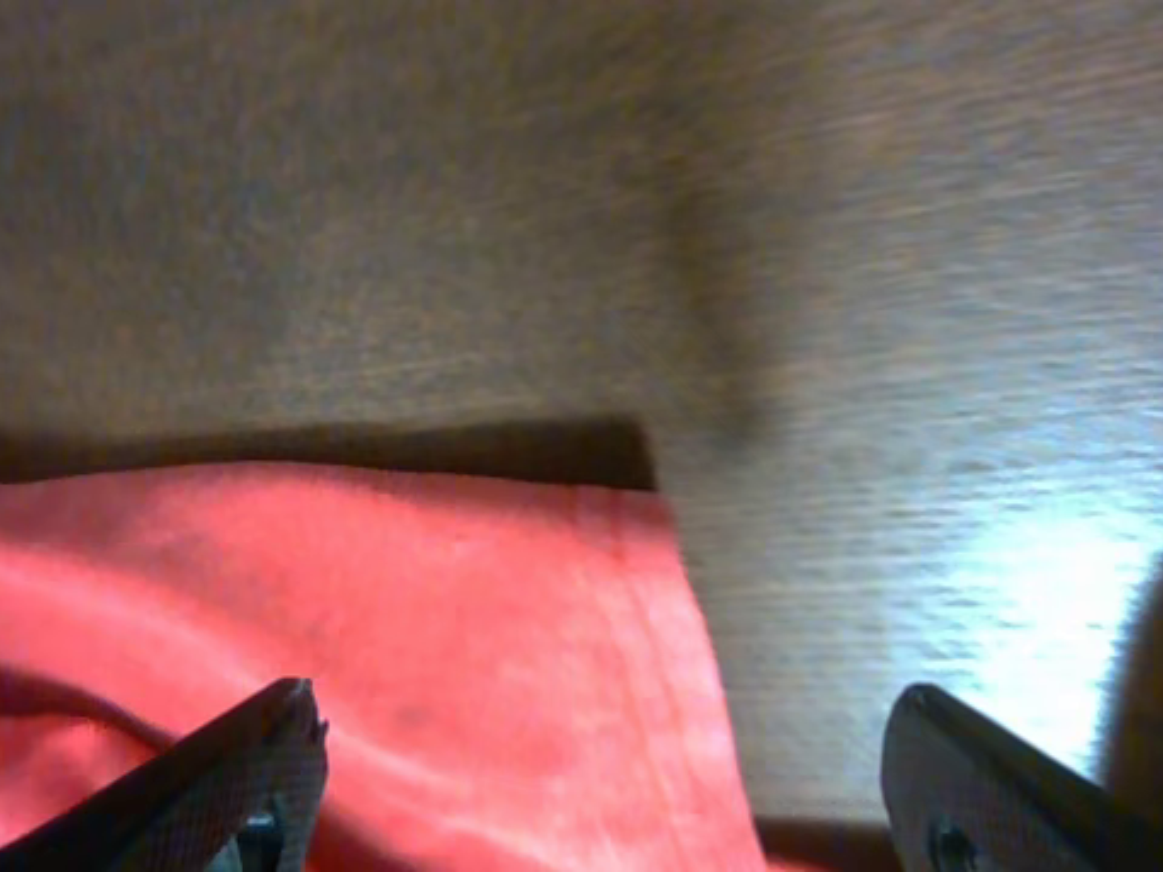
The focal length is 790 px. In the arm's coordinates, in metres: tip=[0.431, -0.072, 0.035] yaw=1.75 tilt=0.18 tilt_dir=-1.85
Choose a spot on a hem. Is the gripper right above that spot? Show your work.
Hem: pixel (636, 655)
Spot straight below the gripper: (644, 555)
Gap right in the image ≈ -0.001 m
Gap up in the image ≈ -0.021 m
Image right, in the arm's axes = (cos(yaw), sin(yaw)) = (cos(1.75), sin(1.75)) = (-0.178, 0.984)
Image up, in the arm's axes = (-sin(yaw), cos(yaw)) = (-0.984, -0.178)
Move = gap right × image right + gap up × image up = -0.001 × (-0.178, 0.984) + (-0.021) × (-0.984, -0.178) = (0.021, 0.003) m
Goal = tip + move = (0.431, -0.072) + (0.021, 0.003) = (0.452, -0.069) m
Distance to move = √(0.021² + 0.003²) = 0.021 m
Lined up (within 0.02 m)? 0.021 ≥ 0.02, so no
